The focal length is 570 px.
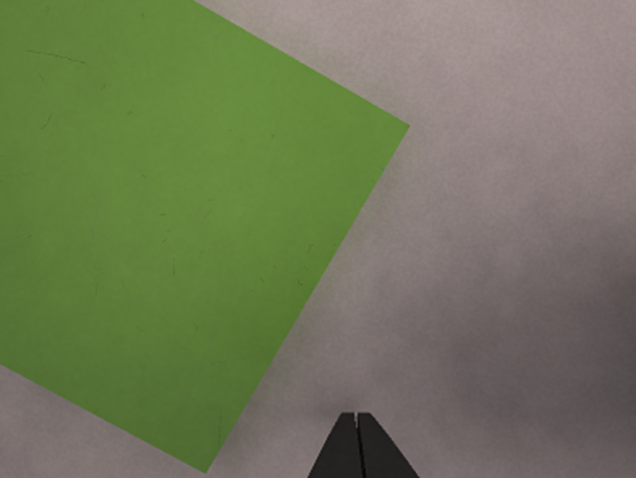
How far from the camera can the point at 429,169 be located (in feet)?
0.450

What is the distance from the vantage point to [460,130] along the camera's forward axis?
5.30 inches

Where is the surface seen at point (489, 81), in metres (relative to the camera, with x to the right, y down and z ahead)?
(0.041, -0.038, 0.132)

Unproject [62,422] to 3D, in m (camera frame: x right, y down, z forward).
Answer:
(-0.069, 0.049, 0.157)

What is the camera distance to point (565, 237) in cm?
13.9

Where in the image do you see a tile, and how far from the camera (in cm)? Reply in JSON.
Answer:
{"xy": [118, 190], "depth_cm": 13.5}

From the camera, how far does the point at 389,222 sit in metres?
0.141

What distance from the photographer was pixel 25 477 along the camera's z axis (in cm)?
16.1

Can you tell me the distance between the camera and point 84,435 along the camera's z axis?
0.517 feet

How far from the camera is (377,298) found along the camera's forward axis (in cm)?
14.5

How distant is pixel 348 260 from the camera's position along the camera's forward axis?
14.3cm
